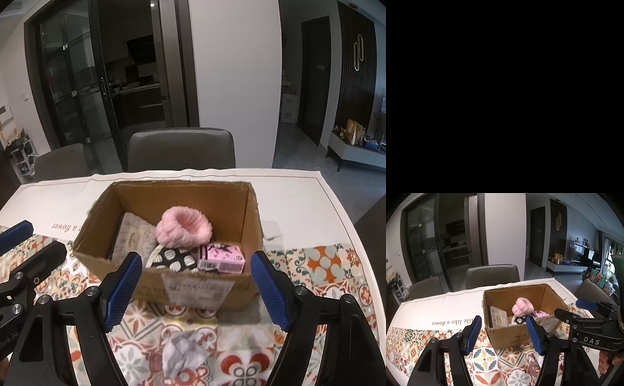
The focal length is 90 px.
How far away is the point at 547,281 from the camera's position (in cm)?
63.6

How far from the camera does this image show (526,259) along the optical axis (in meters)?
3.397

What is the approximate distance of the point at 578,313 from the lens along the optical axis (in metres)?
0.369

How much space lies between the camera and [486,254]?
121.5 centimetres

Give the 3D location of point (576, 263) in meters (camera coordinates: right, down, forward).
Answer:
(2.488, -1.058, 2.258)

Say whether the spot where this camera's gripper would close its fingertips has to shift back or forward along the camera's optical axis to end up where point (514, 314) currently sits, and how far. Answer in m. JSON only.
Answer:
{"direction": "forward", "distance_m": 0.165}

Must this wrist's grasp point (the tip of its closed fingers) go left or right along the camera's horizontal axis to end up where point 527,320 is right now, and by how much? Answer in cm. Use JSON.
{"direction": "right", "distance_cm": 3.1}

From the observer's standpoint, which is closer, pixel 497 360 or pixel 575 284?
pixel 497 360

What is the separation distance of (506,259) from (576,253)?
9.368 feet

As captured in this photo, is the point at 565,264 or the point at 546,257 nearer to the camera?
the point at 565,264

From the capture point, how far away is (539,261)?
9.159ft

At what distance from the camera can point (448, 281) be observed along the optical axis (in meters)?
1.399

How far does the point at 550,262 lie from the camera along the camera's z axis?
7.019ft

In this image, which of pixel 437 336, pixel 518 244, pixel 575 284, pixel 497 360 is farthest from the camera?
pixel 575 284

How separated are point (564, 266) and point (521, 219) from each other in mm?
1796

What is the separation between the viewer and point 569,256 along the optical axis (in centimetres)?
206.7

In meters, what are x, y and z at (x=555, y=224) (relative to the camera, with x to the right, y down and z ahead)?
(1.369, -1.873, 1.619)

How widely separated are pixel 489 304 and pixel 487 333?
141mm

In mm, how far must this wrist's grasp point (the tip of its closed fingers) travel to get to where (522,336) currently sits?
134

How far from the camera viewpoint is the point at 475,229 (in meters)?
1.046

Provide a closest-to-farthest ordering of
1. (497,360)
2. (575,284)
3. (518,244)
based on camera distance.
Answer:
(497,360)
(518,244)
(575,284)

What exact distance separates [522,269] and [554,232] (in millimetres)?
1659

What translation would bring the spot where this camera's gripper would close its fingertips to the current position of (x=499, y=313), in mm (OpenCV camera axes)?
(-16, 37, 196)

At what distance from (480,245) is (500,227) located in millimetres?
381

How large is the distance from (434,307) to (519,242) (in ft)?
4.323

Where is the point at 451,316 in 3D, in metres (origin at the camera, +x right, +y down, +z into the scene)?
(-0.263, 0.110, 0.394)

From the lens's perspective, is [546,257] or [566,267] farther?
[546,257]
